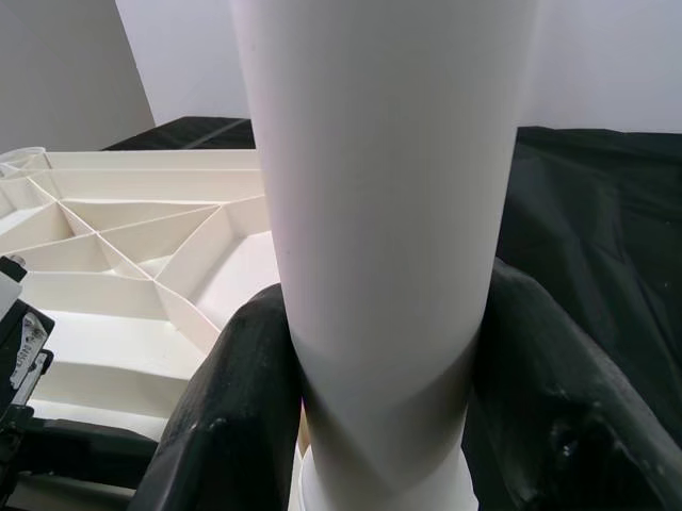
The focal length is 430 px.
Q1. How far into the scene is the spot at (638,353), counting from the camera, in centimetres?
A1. around 28.1 centimetres

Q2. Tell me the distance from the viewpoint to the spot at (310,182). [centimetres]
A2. around 5.5 centimetres

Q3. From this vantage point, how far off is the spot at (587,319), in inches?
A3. around 12.2 inches

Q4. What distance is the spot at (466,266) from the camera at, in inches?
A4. around 2.3 inches

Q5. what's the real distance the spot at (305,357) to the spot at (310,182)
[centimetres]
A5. around 2.9 centimetres

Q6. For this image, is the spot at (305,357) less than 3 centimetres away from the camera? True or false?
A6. false

